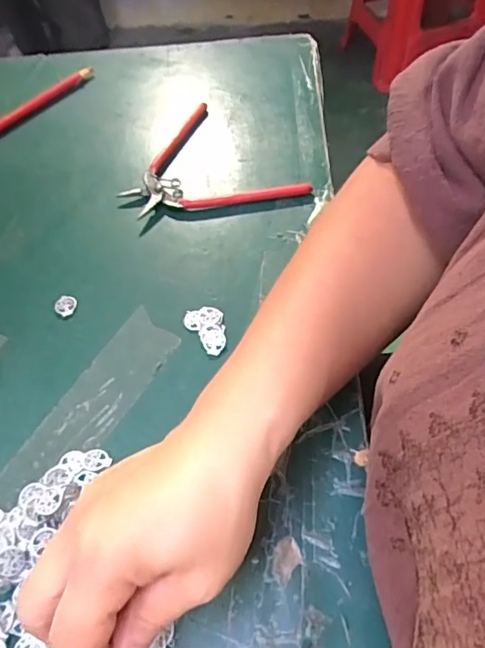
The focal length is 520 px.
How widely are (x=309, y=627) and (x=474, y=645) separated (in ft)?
0.346

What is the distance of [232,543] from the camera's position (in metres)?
0.209

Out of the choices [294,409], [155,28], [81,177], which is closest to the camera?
[294,409]

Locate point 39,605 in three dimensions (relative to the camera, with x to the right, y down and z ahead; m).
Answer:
(-0.081, 0.112, 0.210)

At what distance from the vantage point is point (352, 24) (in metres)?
1.724

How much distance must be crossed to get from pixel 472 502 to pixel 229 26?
2.201 meters

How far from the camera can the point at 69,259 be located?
1.280ft

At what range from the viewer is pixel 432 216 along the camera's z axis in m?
0.259

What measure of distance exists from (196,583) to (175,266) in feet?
0.745

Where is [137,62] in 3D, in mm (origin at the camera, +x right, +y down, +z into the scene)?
(-108, -268, 532)

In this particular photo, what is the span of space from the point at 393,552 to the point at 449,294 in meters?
0.118

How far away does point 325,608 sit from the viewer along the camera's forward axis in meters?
0.252

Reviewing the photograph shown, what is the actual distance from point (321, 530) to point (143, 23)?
6.465 feet

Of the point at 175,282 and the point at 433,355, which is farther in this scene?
the point at 175,282

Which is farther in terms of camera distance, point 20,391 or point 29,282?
point 29,282

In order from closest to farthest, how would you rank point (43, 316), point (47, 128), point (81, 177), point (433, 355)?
point (433, 355)
point (43, 316)
point (81, 177)
point (47, 128)

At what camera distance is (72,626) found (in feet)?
0.644

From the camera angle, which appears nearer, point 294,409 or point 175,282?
point 294,409

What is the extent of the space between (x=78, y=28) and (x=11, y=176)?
1.337m

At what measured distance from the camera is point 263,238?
0.391 m

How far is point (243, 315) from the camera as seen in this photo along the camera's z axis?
0.351 meters

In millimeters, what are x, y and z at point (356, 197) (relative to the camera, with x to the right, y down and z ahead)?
(63, -70, 285)

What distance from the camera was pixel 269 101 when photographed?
0.489 metres
